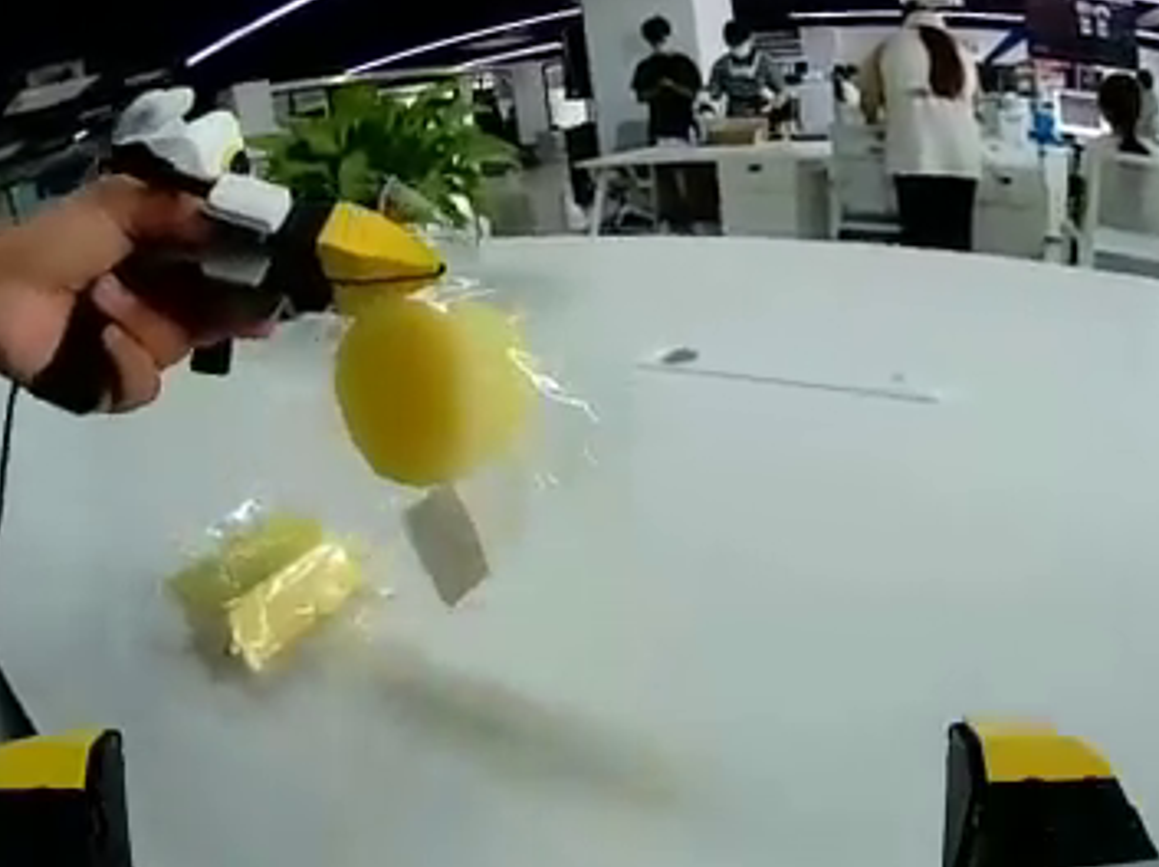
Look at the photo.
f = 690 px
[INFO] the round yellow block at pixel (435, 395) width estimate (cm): 7.6
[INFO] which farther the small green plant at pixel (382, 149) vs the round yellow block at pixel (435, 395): small green plant
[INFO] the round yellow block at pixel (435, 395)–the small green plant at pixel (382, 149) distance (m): 0.670
